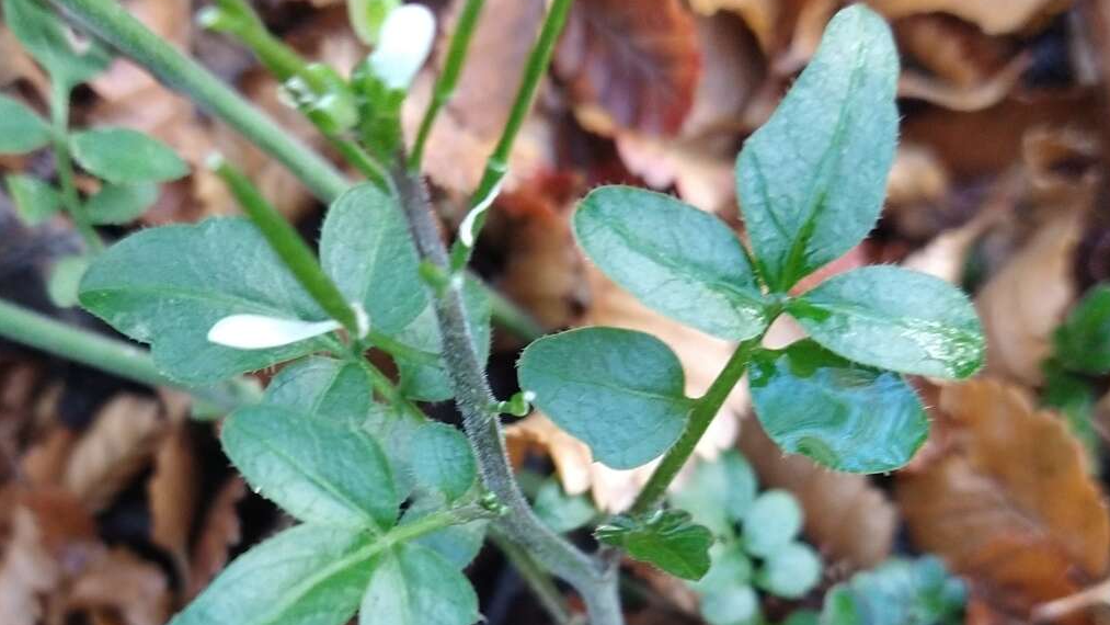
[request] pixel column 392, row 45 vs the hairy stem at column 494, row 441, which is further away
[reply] hairy stem at column 494, row 441
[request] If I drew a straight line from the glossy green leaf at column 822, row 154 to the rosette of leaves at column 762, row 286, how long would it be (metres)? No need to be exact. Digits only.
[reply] 0.01
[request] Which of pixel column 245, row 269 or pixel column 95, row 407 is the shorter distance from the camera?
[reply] pixel column 245, row 269
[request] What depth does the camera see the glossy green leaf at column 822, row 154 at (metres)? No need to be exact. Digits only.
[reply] 0.15
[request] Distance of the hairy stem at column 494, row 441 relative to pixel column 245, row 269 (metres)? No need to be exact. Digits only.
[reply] 0.02
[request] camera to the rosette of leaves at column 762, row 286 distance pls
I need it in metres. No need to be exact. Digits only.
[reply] 0.15
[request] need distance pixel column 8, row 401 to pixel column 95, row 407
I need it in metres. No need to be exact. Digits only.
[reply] 0.01
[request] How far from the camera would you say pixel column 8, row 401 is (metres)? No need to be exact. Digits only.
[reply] 0.25
